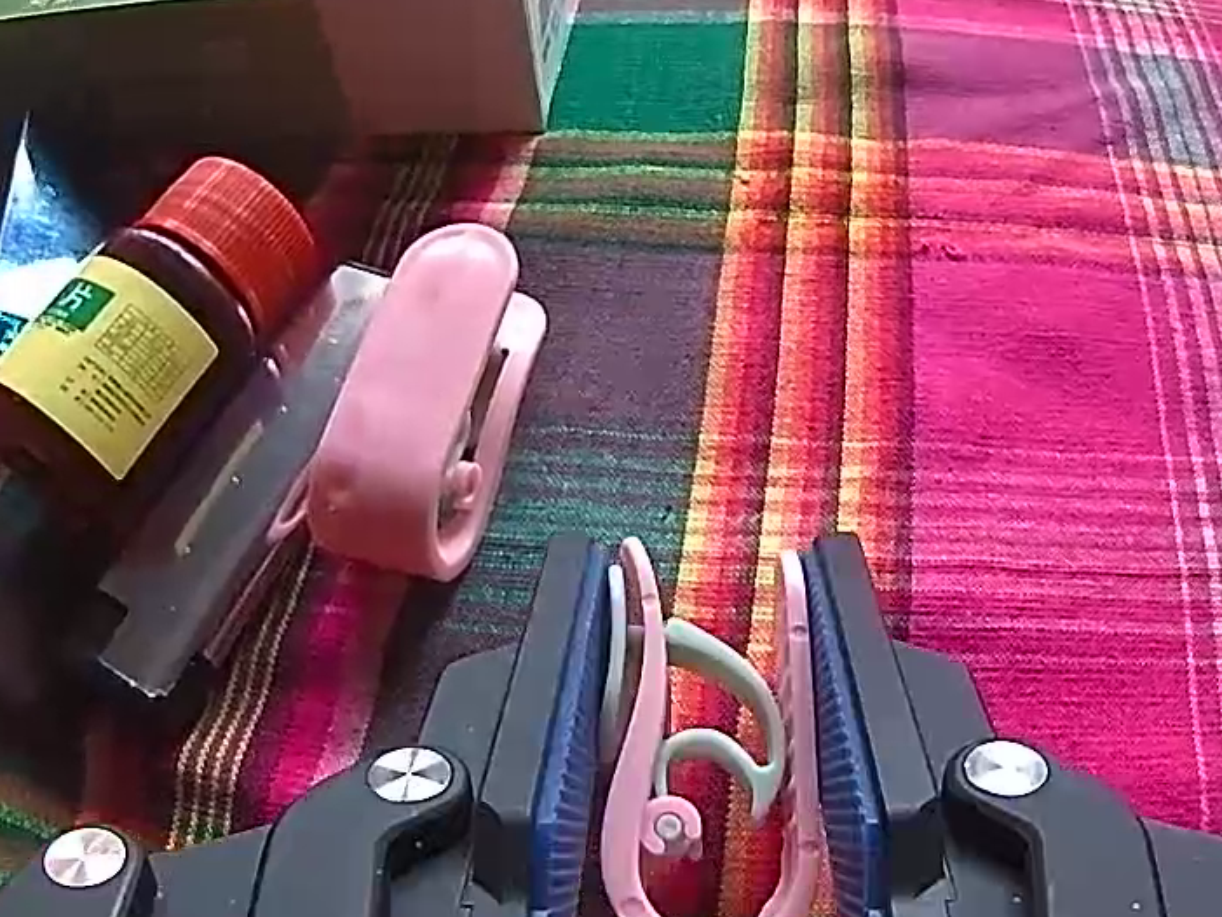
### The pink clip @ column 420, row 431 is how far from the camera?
About 5.2 inches

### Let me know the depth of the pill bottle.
About 5.1 inches

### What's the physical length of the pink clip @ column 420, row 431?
About 1.9 inches

